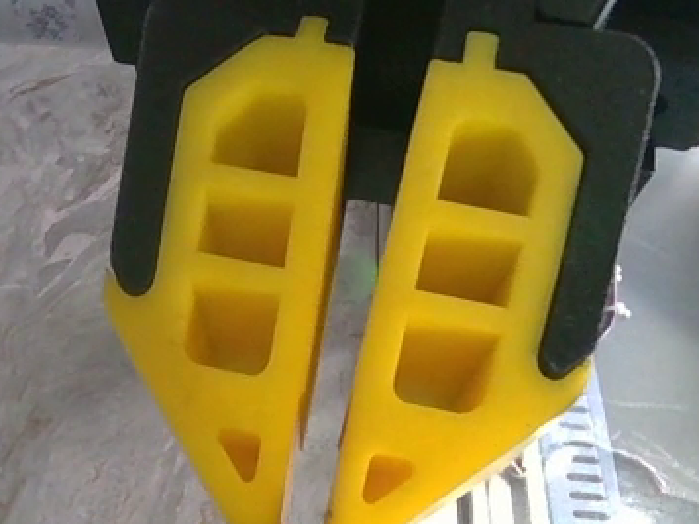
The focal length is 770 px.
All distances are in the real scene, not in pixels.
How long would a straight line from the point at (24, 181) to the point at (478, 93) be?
Going straight from the point at (24, 181) to the point at (478, 93) covers 50.7cm.

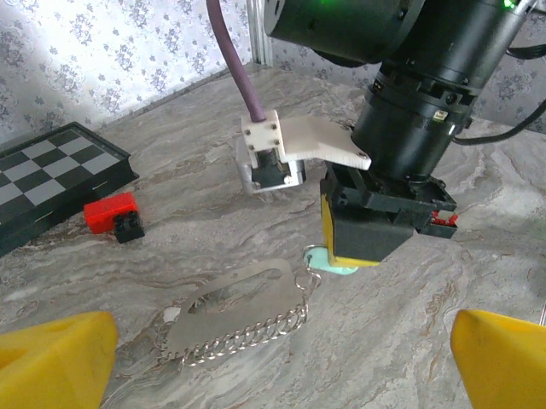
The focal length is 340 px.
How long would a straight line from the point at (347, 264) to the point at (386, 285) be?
Going straight from the point at (347, 264) to the point at (386, 285) covers 13.1cm.

